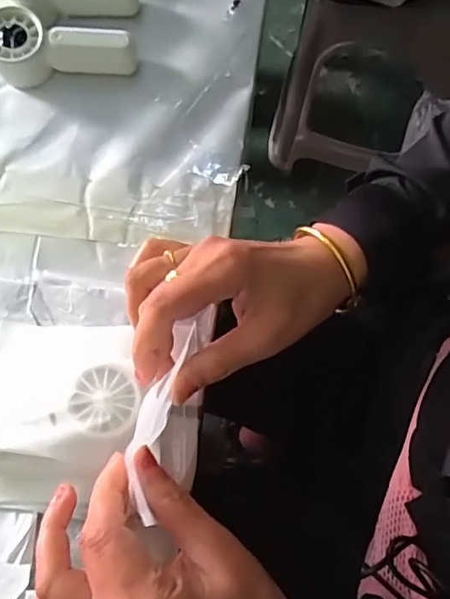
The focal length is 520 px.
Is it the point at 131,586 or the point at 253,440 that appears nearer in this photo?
the point at 131,586

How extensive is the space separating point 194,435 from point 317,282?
12.9 cm

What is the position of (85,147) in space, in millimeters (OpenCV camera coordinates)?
(-105, -113, 406)

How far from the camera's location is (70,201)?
0.396 m

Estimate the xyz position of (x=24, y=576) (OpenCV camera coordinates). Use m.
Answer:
(-0.122, 0.170, 0.312)

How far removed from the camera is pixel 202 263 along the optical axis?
291 mm

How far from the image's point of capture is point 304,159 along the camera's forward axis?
1.173m

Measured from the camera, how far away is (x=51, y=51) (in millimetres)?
406

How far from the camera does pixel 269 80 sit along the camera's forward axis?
4.379 ft

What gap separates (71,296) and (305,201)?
89.9cm

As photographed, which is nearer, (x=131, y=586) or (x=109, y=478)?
(x=131, y=586)

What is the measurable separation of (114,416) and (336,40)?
2.548 ft

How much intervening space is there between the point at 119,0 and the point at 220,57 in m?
0.091

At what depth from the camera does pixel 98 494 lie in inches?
10.36

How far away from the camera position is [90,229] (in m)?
0.389

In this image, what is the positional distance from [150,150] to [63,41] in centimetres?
9.9

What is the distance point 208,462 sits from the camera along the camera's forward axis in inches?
17.56

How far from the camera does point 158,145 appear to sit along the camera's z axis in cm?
40.9

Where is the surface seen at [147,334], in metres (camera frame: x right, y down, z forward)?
(-0.042, 0.020, 0.281)

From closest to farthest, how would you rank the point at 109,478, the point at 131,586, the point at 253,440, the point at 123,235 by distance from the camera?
the point at 131,586
the point at 109,478
the point at 123,235
the point at 253,440

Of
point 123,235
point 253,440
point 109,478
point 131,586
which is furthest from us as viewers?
point 253,440

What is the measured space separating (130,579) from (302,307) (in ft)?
0.554
